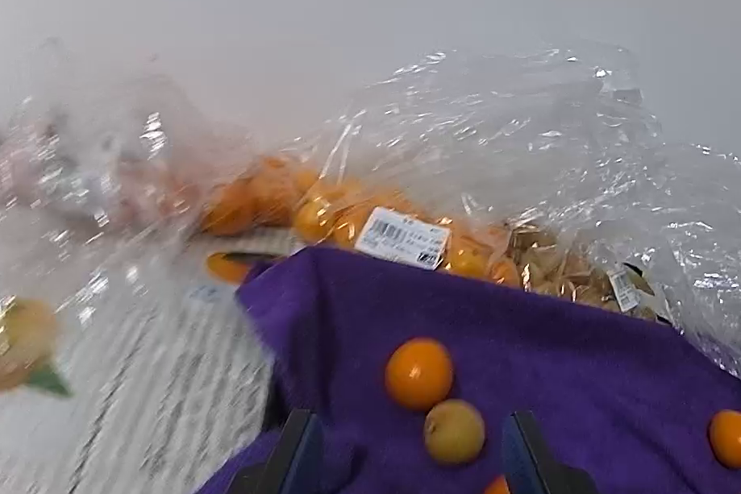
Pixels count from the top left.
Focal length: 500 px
Question: What would you say the width of the orange @ x=418, y=371 is, in millimeters? Number only.
Answer: 31

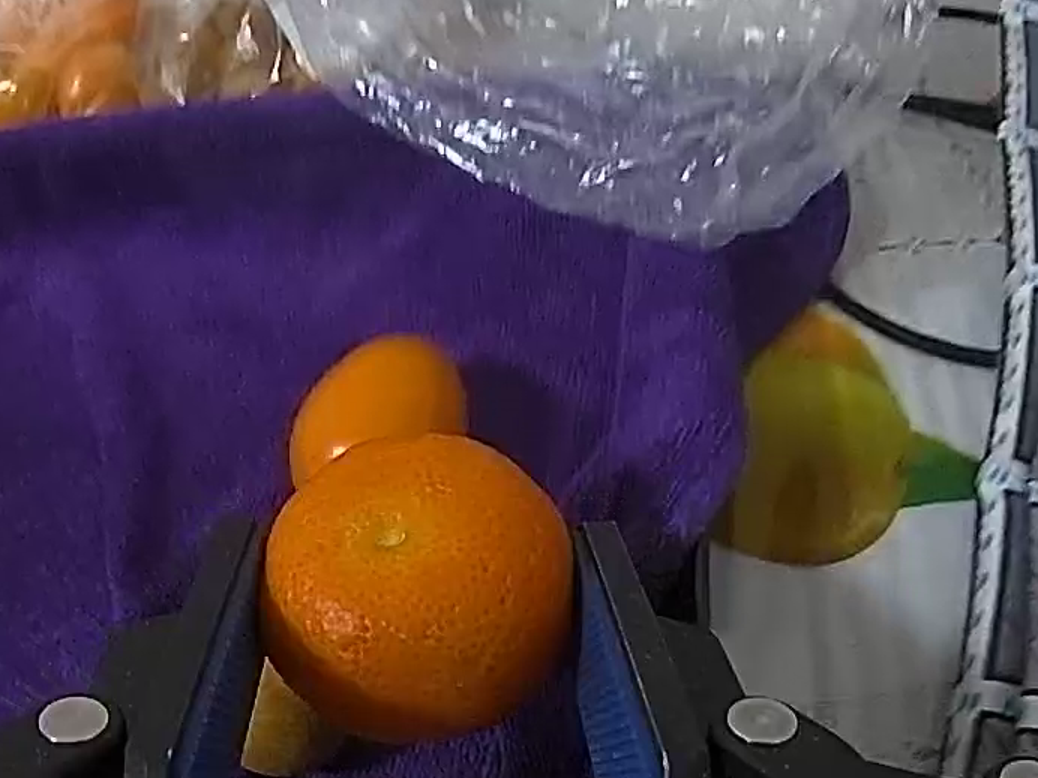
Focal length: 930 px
Question: What would you say the width of the large orange @ x=419, y=571 is, in millimeters? Number only.
Answer: 36

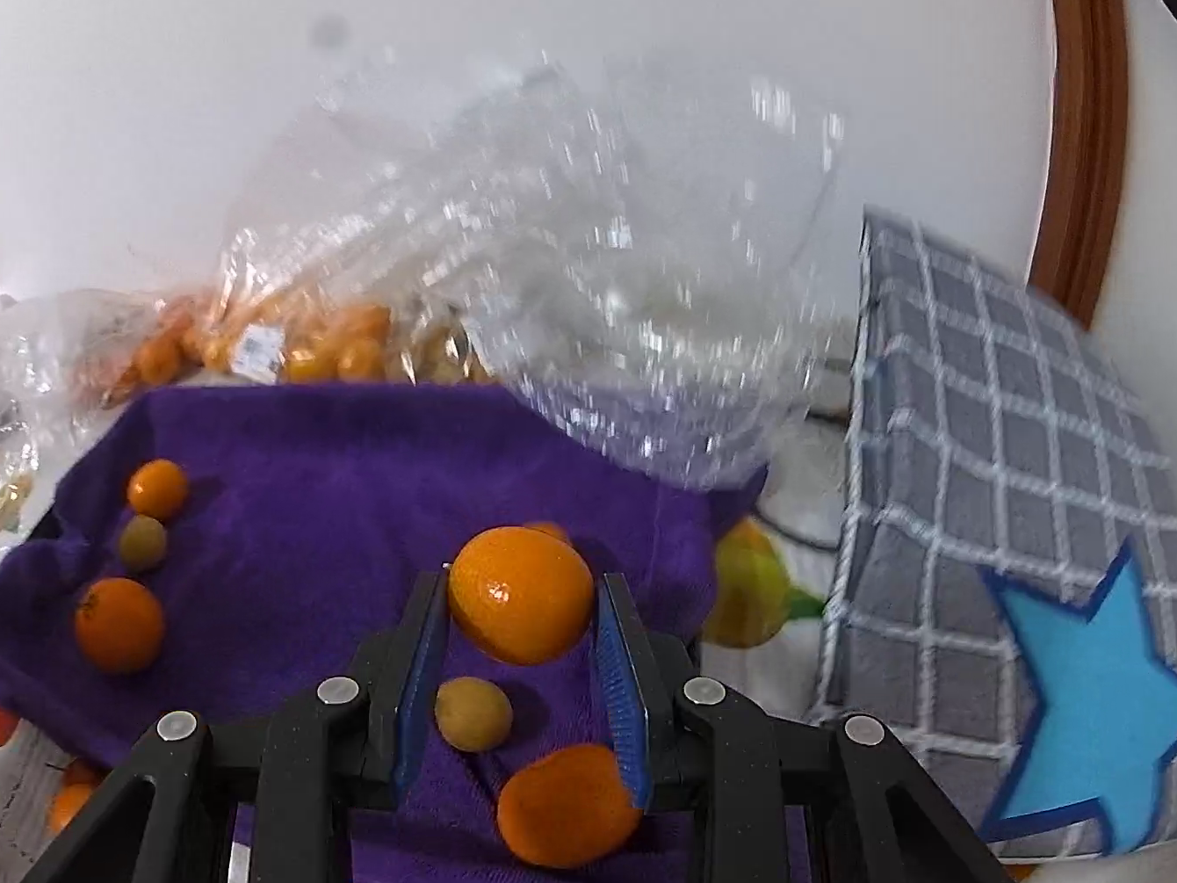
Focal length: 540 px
Question: What would you say the width of the big orange @ x=517, y=583 is, in millimeters? Number only.
Answer: 31

